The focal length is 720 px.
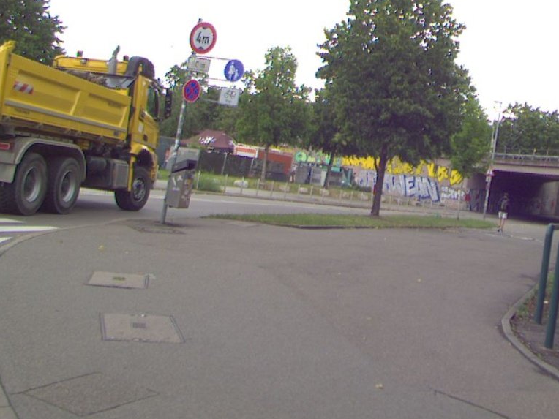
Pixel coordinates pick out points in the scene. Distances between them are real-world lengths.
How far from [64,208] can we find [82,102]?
199 centimetres

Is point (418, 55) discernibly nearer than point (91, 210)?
No

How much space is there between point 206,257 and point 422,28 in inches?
683

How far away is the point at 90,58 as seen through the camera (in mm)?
17581

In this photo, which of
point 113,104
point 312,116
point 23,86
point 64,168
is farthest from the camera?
point 312,116

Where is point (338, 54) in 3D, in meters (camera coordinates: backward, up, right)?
(-24.82, 5.22, 2.08)

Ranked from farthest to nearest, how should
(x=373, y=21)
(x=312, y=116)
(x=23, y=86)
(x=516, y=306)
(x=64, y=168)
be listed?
1. (x=312, y=116)
2. (x=373, y=21)
3. (x=64, y=168)
4. (x=23, y=86)
5. (x=516, y=306)

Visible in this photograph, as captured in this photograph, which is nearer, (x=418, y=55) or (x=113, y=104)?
(x=113, y=104)

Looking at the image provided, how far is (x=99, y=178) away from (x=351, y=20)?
10966 mm

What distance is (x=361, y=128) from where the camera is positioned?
23983mm

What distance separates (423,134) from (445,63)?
2.58m

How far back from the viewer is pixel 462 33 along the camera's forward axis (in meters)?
24.3

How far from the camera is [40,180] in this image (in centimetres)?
1328

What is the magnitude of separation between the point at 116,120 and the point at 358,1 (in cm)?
1132

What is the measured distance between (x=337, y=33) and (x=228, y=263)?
57.9ft

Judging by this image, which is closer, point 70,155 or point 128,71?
point 70,155

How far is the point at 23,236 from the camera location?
10.2 meters

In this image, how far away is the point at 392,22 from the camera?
77.6ft

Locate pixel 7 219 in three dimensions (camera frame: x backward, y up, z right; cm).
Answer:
(-1236, -12, -435)

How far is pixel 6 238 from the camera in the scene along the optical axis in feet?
32.5

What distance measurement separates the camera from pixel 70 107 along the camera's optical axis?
45.6 feet

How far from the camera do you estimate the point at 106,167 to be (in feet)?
53.2

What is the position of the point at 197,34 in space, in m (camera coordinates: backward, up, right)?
(-13.34, 3.12, -1.47)
